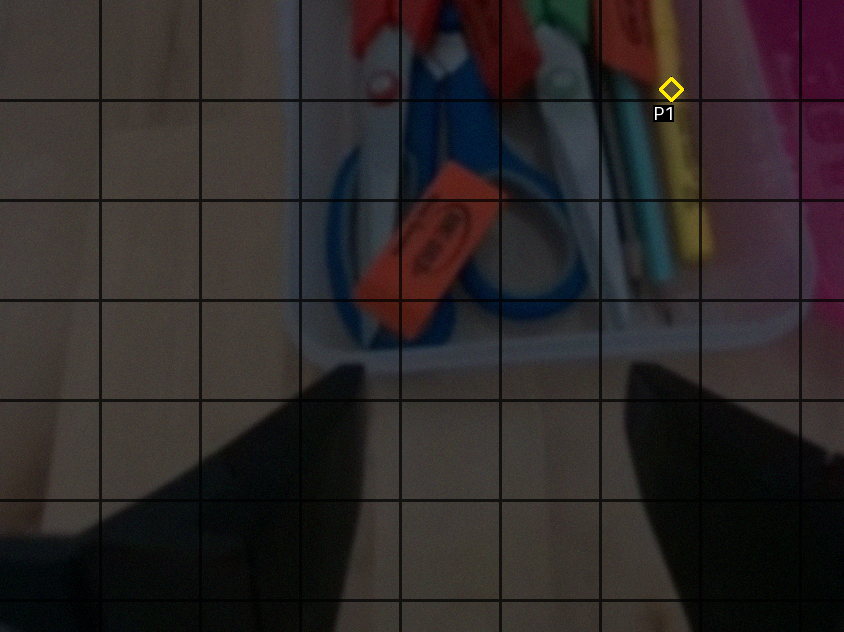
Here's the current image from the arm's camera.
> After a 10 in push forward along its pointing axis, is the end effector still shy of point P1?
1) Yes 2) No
2
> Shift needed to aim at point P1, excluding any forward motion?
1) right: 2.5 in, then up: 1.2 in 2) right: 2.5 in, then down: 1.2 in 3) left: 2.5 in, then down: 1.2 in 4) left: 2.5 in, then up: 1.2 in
1
